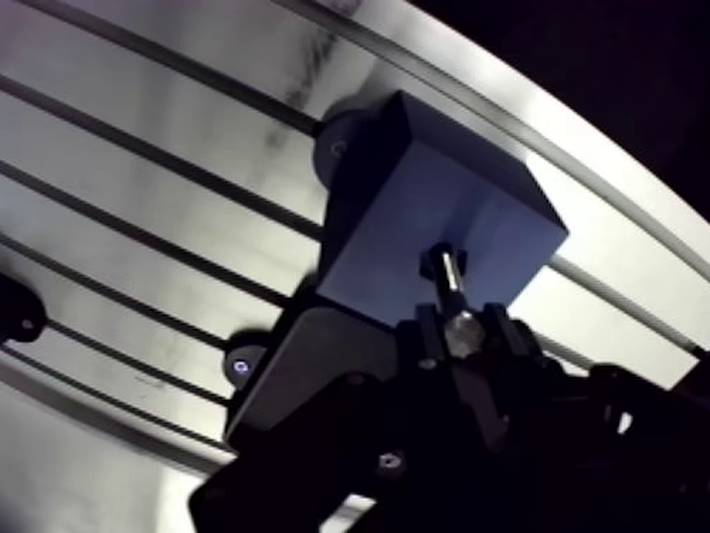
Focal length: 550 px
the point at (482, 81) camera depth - 24 centimeters.
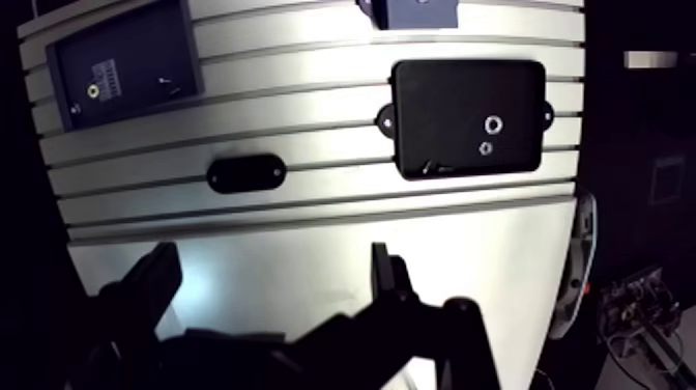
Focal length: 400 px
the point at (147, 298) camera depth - 13 centimeters.
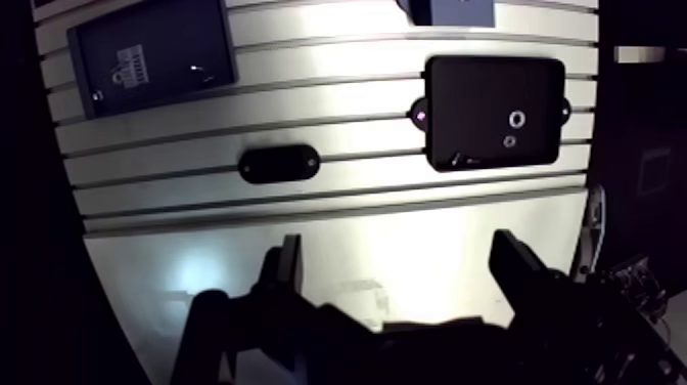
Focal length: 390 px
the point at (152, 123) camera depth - 47 centimeters.
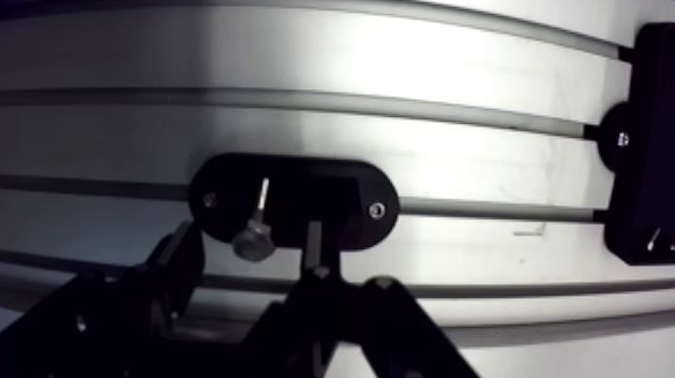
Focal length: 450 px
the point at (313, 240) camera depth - 15 centimeters.
